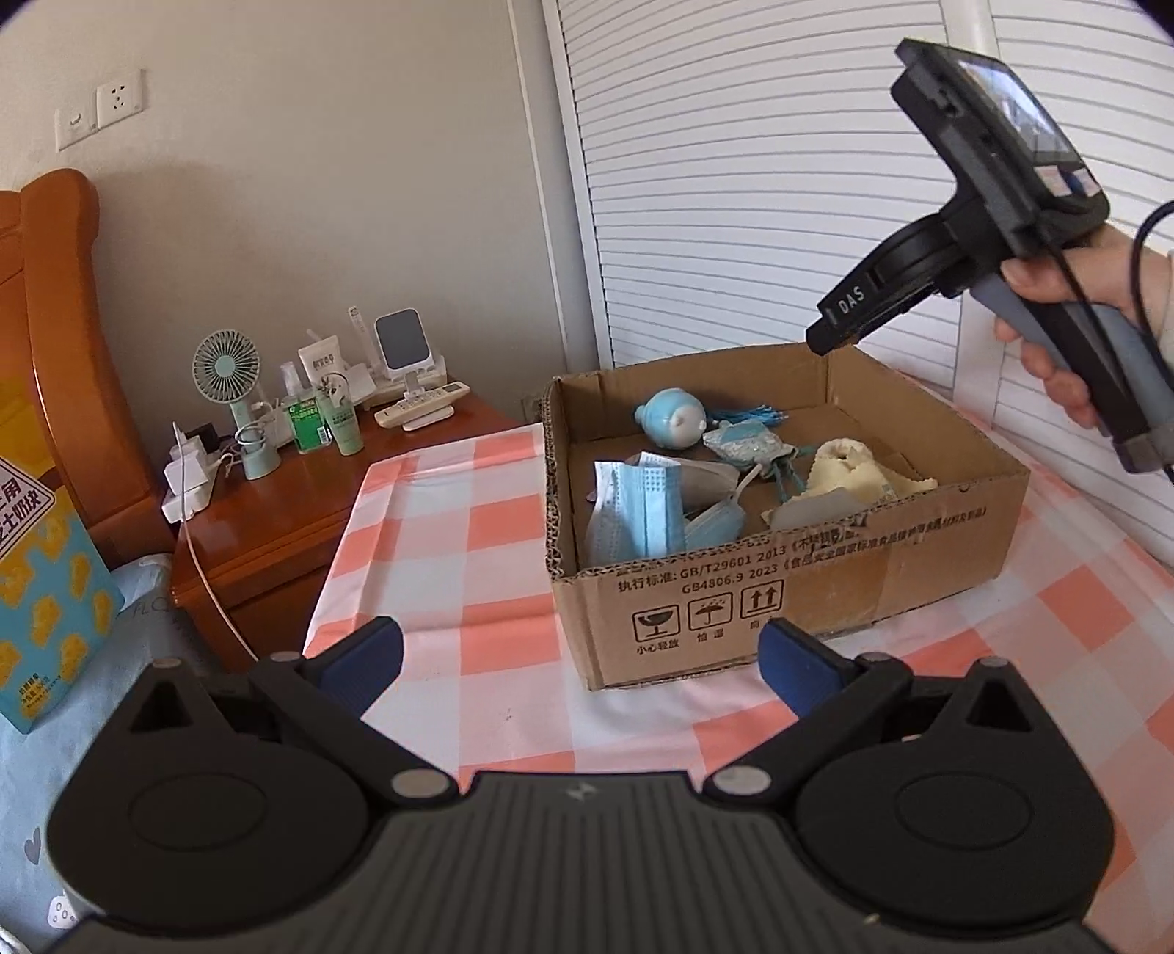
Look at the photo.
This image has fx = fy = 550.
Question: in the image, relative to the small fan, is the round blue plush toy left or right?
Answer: right

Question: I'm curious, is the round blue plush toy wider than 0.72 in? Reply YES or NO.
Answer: YES

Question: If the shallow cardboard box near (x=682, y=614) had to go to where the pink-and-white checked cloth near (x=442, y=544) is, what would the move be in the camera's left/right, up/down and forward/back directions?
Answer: left by 5.6 in, up by 0.6 in, forward by 6.0 in

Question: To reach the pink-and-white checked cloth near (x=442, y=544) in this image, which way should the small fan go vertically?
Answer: down

